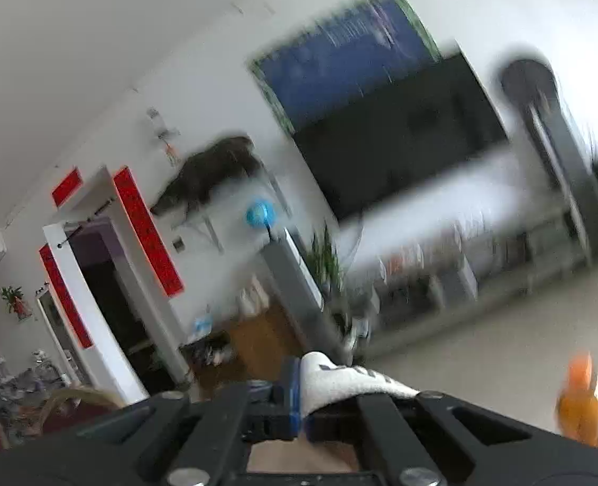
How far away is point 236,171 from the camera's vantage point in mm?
2426

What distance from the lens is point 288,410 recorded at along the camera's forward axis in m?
0.093

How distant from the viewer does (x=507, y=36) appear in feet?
6.471

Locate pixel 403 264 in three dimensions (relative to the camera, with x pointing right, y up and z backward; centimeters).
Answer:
(60.8, -11.9, -224.9)

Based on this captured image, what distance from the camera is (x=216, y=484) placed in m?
0.052

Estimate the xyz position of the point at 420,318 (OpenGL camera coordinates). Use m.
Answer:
(0.714, -0.436, -2.219)

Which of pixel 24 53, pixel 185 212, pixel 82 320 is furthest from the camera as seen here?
pixel 82 320

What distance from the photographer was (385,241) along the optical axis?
238.3cm

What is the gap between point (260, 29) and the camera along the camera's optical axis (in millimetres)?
2434

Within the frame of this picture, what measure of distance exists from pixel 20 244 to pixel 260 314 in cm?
299.0

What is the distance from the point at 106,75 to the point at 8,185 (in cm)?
159.2

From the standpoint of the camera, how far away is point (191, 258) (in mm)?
2807

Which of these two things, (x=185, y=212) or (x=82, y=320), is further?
(x=82, y=320)

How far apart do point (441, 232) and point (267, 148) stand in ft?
3.982

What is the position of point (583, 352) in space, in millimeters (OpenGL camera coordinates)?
(1172, -429, -1268)

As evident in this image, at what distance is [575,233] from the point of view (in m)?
1.865

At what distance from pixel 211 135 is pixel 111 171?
3.228 ft

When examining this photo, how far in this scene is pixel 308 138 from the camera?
2404 mm

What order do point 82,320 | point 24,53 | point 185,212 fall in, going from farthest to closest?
1. point 82,320
2. point 185,212
3. point 24,53

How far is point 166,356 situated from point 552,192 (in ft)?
11.833

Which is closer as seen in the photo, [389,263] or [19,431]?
[389,263]

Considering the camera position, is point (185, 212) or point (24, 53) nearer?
point (24, 53)

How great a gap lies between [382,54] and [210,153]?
125.9 centimetres
